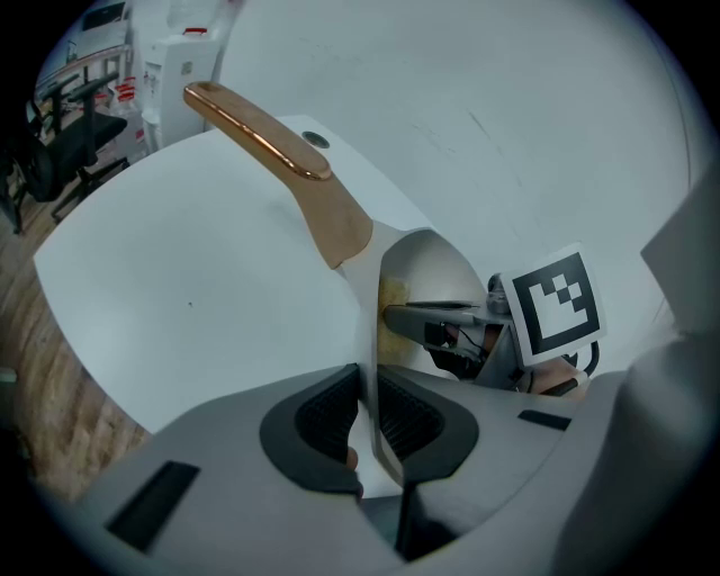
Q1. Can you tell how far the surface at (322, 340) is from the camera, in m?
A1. Approx. 0.170 meters.

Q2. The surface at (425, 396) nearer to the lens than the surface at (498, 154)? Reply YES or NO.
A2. YES.

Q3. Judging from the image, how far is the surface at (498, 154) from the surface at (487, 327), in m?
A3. Approx. 0.687 meters.

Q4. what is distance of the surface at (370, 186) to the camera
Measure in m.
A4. Approx. 0.351 meters.

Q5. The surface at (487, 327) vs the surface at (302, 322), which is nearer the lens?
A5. The surface at (487, 327).

